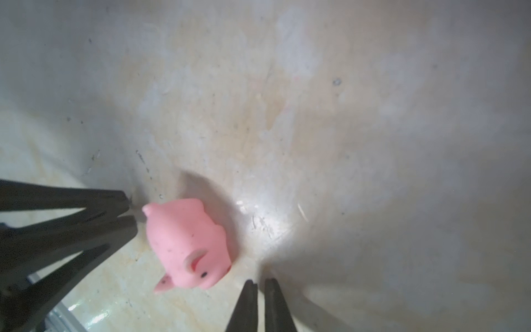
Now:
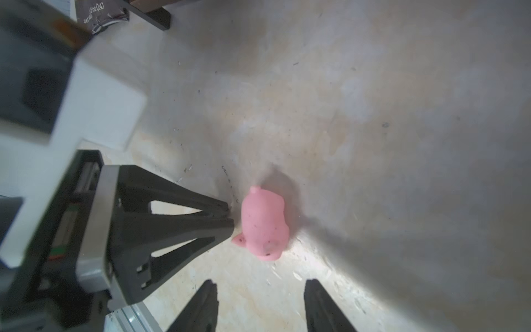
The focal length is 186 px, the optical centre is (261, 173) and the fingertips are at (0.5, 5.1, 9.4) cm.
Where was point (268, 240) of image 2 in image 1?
[188, 255]
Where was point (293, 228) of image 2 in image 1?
[230, 228]
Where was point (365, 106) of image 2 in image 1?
[309, 53]
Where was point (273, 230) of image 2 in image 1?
[190, 239]
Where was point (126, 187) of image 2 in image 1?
out of view
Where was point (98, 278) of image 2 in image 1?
out of view
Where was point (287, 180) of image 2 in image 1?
[217, 166]
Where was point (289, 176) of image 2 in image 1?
[218, 161]
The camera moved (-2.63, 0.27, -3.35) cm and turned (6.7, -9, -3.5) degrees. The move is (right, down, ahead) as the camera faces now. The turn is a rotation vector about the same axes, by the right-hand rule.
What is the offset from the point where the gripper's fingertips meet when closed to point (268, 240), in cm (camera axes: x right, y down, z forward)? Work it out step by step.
Same point in image 1: (188, 255)
Lens distortion: small
Corrected for the turn = (188, 255) rotated by (-6.7, 9, 3.5) degrees = (211, 274)
Shift in x = 211 - 268 = -57 px
Pixels from centre = 211 - 261 = -50 px
Depth = (focal length * move right - pixels from centre * move ahead) / shift = (186 * (-2.63) - (-50) * (-3.35)) / (-57) = (-489.18 - 167.5) / (-57) = -656.68 / (-57) = 11.5 cm
Right of the camera: about 0.4 cm
Down from the camera: about 3.8 cm
Offset = (right, down, depth) - fingertips = (0.4, 3.8, 11.5) - (0.5, 5.1, 9.4) = (-0.1, -1.3, 2.1) cm
Would closing now pinch that exact spot? no
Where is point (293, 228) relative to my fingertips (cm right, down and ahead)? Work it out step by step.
Same point in image 1: (230, 228)
Lens distortion: small
Corrected for the turn = (230, 228) rotated by (-6.7, 9, 3.5) degrees = (255, 250)
Shift in x = 255 - 293 = -38 px
Pixels from centre = 255 - 261 = -6 px
Depth = (focal length * move right - pixels from centre * move ahead) / shift = (186 * (-2.63) - (-6) * (-3.35)) / (-38) = (-489.18 - 20.1) / (-38) = -509.28 / (-38) = 13.4 cm
Right of the camera: about 2.3 cm
Down from the camera: about 3.6 cm
Offset = (right, down, depth) - fingertips = (2.3, 3.6, 13.4) - (0.5, 5.1, 9.4) = (1.8, -1.5, 4.0) cm
Would closing now pinch that exact spot? no
